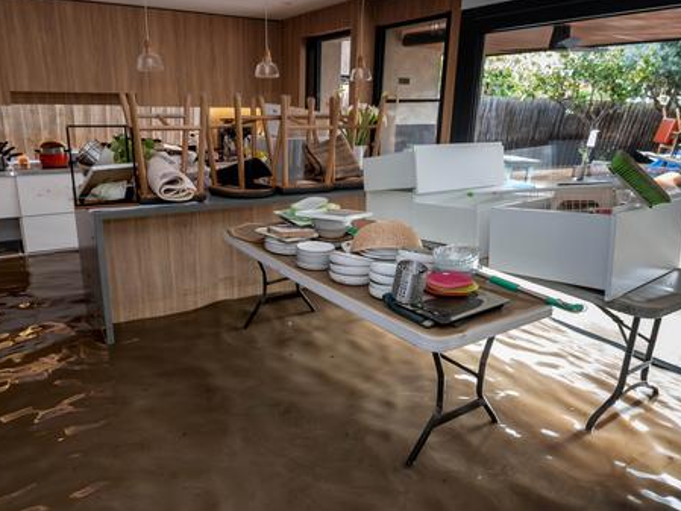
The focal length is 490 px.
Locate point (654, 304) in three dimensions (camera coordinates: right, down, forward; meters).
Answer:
(1.08, 0.17, 1.78)

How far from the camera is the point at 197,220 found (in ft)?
10.6

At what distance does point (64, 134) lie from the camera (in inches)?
200

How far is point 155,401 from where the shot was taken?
234 cm

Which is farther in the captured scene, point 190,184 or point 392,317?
point 190,184

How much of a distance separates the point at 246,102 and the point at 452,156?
423cm

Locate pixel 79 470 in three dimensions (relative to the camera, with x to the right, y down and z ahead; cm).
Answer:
(-102, 84, 187)

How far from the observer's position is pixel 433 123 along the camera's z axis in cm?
436

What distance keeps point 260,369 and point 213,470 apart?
80cm

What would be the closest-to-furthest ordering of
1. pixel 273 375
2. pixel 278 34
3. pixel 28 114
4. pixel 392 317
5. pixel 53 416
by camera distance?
pixel 392 317
pixel 53 416
pixel 273 375
pixel 28 114
pixel 278 34

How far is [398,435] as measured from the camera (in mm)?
2183

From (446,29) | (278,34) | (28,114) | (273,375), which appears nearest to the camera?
(273,375)

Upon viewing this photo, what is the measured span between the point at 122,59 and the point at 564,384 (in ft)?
16.3

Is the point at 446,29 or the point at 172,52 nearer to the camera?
the point at 446,29

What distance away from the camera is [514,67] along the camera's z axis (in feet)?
12.0

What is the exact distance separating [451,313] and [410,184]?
3.17 feet

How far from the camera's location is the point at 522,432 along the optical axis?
7.42 ft

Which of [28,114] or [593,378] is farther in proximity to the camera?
[28,114]

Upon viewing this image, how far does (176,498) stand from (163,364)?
1.02 metres

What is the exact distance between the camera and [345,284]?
1767 mm

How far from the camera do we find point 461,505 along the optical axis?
1.82 metres

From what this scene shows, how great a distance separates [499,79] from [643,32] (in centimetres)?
100

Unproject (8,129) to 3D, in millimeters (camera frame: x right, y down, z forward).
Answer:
(-3398, -1288, 4771)
